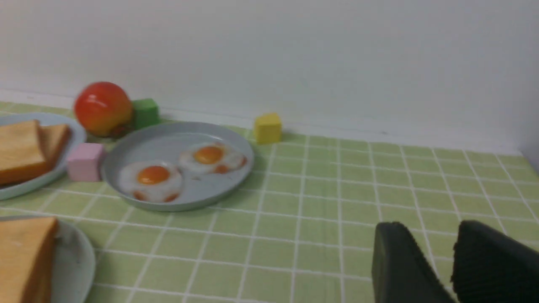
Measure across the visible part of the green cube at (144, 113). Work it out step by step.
Physical span: about 3.4 cm
Endpoints: (134, 115), (158, 111)
Apparent span = sqrt((158 - 134)^2 + (115 - 111)^2) = 24 px
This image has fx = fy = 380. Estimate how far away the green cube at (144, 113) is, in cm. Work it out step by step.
Depth = focal length * physical span / apparent span = 380 * 3.4 / 24 = 53.8 cm
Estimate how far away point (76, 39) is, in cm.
59.5
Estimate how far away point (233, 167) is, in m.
0.502
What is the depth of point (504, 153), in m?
0.585
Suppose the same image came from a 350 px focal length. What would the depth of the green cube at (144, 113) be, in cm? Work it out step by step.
Depth = focal length * physical span / apparent span = 350 * 3.4 / 24 = 49.6 cm
